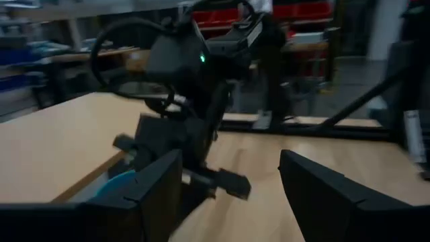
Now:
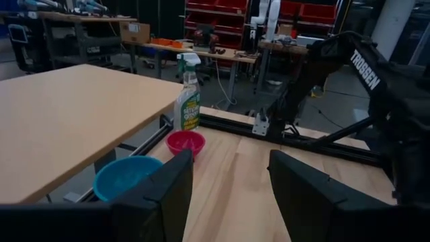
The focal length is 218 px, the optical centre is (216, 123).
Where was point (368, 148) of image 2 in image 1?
[379, 125]
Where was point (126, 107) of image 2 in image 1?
[130, 123]
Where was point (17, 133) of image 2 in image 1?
[30, 159]
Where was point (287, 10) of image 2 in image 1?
[281, 13]
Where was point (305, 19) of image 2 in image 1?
[300, 18]
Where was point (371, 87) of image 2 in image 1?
moved
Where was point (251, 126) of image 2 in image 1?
[252, 122]
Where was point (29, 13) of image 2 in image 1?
[43, 60]
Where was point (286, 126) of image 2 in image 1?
[286, 117]
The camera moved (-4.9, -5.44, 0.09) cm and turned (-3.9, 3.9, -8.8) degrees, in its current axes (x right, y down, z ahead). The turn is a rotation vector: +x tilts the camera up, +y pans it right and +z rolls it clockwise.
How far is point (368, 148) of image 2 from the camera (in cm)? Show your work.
Match in image 1: (379, 125)
Lens distortion: small
Without the rotation = (379, 125) rotated by (3.9, -3.9, 8.8) degrees = (356, 133)
Disparity in y = 133 − 148 = -15 px
Pixels from centre = 133 − 123 = 10 px
Depth = (focal length × move down − pixels from centre × move ahead) / disparity = (218 × (-5.44) − 10 × 0.09) / (-15) = (-1185.92 − 0.9) / (-15) = -1186.82 / (-15) = 79.1 cm
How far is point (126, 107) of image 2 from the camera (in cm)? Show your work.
Match in image 1: (130, 123)
Lens distortion: small
Without the rotation = (130, 123) rotated by (3.9, -3.9, 8.8) degrees = (114, 93)
Disparity in y = 93 − 107 = -14 px
Pixels from centre = 93 − 123 = -30 px
Depth = (focal length × move down − pixels from centre × move ahead) / disparity = (218 × (-5.44) − (-30) × 0.09) / (-14) = (-1185.92 − (-2.7)) / (-14) = -1183.22 / (-14) = 84.5 cm
